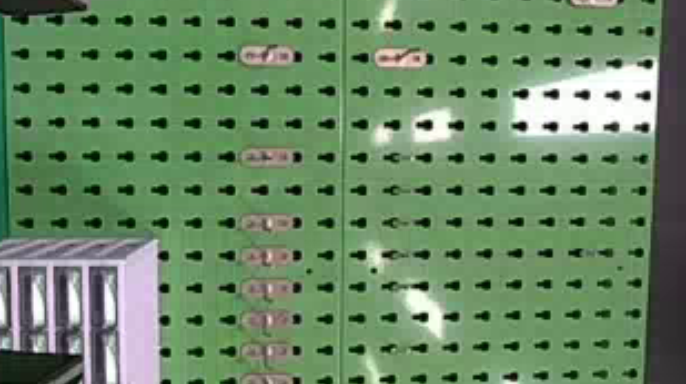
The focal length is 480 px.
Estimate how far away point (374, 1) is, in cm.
71.6
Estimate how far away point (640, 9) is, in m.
0.74
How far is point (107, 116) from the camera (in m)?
0.71
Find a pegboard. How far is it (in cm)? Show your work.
Position in the image: (460, 187)
Edge pixels: (12, 177), (651, 177)
Size in pixels = 651 − 12 = 639 px
Actual size ≈ 98.4 cm
Distance = focal length × actual size ÷ size in pixels = 480 × 98.4 ÷ 639 = 73.9 cm
